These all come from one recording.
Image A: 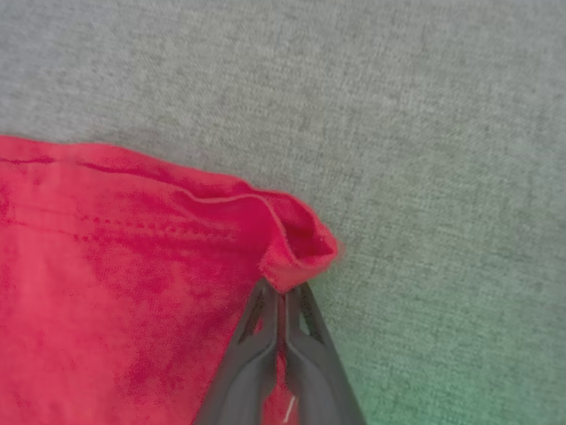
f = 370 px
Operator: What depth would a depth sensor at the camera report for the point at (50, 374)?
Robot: around 10.0 cm
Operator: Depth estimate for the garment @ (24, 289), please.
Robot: around 10.4 cm
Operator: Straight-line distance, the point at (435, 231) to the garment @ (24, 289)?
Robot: around 12.0 cm
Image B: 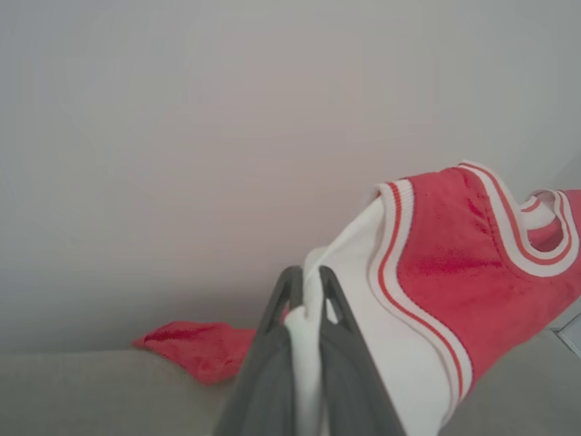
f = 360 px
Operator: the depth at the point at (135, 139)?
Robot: around 32.3 cm
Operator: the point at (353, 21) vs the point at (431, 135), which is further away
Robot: the point at (431, 135)
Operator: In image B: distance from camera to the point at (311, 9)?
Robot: around 29.6 cm
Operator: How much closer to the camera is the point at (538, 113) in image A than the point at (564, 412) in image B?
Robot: 35.4 cm
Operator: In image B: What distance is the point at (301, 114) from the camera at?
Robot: around 35.2 cm
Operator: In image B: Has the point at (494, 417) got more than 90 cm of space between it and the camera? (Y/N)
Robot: N
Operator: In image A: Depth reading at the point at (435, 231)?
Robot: around 10.5 cm
